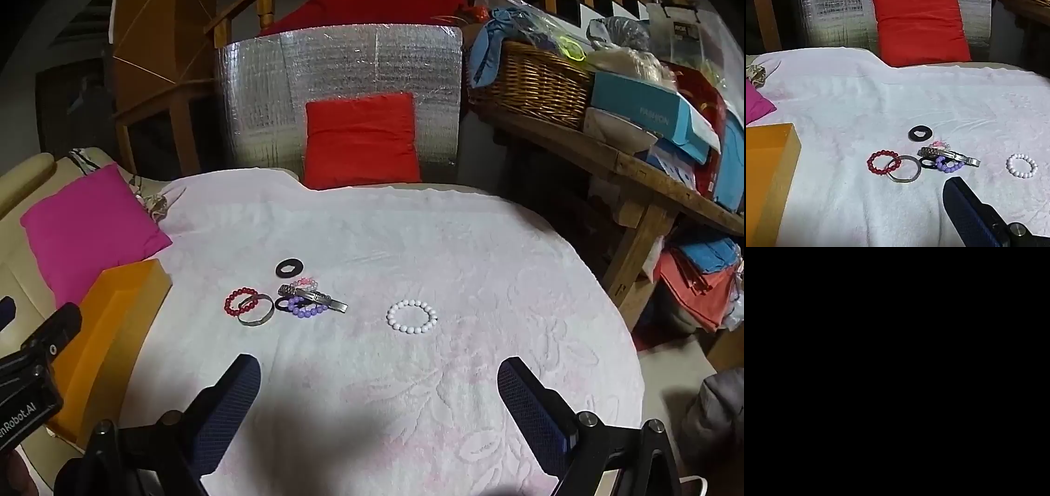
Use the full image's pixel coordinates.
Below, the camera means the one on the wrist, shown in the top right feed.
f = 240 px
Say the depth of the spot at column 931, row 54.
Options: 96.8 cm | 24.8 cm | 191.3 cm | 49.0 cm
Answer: 96.8 cm
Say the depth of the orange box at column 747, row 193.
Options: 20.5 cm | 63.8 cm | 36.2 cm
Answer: 36.2 cm
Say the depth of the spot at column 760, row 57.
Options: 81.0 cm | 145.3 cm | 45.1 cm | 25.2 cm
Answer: 81.0 cm
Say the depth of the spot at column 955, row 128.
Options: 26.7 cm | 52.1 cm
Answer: 52.1 cm
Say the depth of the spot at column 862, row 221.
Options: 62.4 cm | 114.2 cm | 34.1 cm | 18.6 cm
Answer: 34.1 cm
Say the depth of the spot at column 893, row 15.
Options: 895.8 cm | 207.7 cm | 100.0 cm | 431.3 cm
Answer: 100.0 cm
